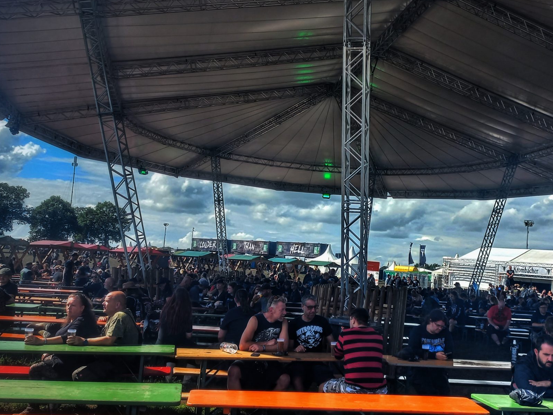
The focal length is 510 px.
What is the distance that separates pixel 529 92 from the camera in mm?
14179

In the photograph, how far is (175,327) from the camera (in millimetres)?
6227

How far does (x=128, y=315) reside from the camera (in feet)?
18.7

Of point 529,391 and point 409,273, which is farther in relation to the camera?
point 409,273

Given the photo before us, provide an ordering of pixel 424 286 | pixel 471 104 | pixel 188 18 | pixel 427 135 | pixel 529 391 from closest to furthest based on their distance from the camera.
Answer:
pixel 529 391 < pixel 188 18 < pixel 471 104 < pixel 427 135 < pixel 424 286

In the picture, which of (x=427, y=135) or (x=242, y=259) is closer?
(x=427, y=135)

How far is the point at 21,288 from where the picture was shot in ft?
44.7

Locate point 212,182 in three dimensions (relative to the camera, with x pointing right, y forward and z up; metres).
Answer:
(-3.14, 26.48, 1.28)

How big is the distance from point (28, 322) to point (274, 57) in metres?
9.62

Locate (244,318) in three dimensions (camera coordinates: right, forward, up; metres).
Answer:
(-0.35, 6.04, -1.29)

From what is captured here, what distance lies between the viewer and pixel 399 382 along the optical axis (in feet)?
20.4

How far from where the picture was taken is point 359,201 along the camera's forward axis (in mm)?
9651

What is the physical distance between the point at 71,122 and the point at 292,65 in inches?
325

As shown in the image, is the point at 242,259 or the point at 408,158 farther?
the point at 242,259

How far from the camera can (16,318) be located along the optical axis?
7509mm

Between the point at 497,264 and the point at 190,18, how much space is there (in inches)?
1196

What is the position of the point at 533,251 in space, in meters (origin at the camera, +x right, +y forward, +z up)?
(18.59, 35.15, -3.22)

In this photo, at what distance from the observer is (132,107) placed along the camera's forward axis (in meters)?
17.9

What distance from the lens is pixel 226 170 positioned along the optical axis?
27.1 metres

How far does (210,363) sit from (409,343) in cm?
279

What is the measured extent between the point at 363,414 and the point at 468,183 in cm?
2256

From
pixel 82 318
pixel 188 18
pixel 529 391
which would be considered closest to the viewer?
pixel 529 391

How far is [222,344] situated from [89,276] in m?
11.0
